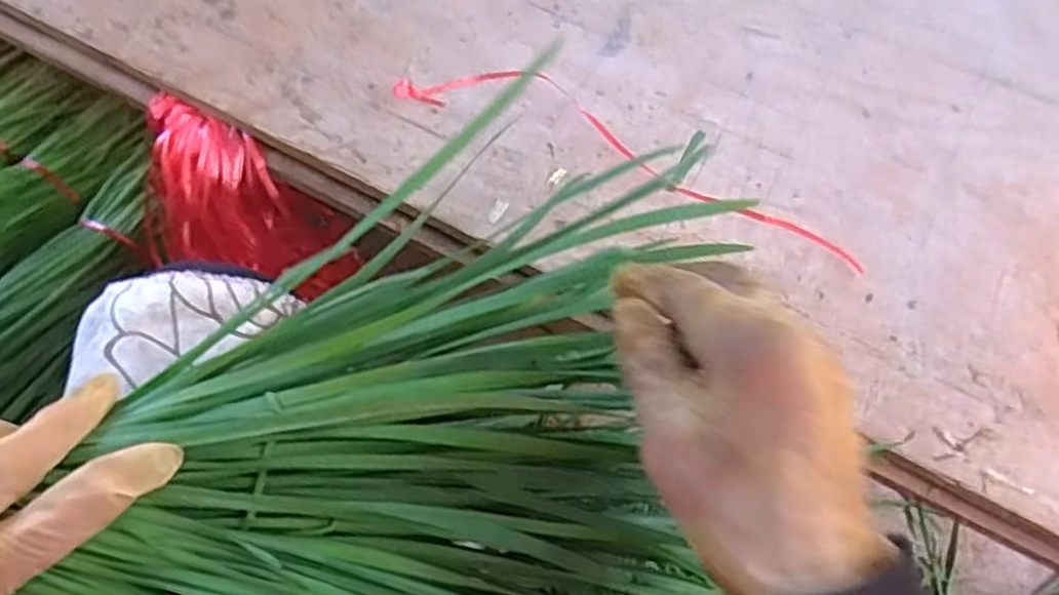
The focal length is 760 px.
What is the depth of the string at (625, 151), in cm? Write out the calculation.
Edge pixels: (391, 86), (864, 269)
Physical size ≈ 33.3 cm
Size in pixels = √((864 - 391)² + (269 - 86)²) = 507 px
Distance = focal length × physical size / size in pixels = 760 × 33.3 / 507 = 49.9 cm
